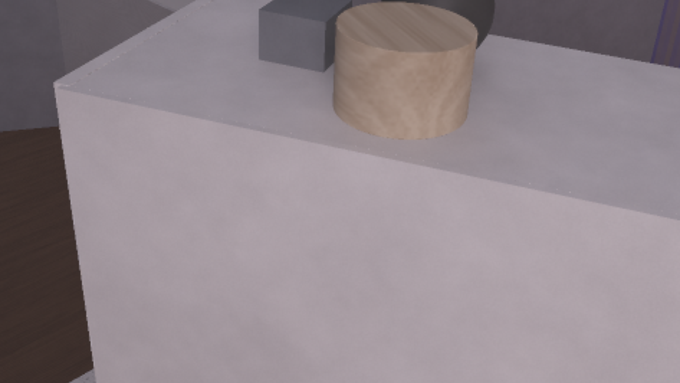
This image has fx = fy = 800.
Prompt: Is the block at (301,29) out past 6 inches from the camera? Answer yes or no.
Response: Yes.

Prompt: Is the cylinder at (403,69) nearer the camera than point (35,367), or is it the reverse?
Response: The cylinder at (403,69).

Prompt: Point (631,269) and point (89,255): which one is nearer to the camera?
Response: Point (631,269).

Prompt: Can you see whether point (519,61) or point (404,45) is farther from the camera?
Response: Point (519,61).

